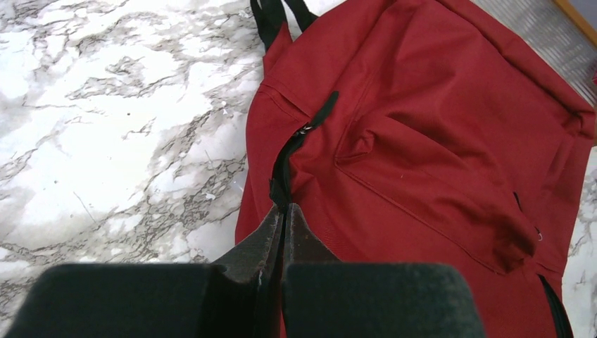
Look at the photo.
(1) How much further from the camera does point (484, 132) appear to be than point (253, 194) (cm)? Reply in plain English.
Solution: Point (484, 132) is more remote from the camera than point (253, 194) by 6.2cm.
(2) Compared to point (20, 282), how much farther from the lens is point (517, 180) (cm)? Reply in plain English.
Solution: Behind point (20, 282), at a greater camera distance, sits point (517, 180), by 7.5cm.
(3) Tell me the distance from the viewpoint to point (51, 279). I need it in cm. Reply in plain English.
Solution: The distance from the camera to point (51, 279) comes out to 3.3cm.
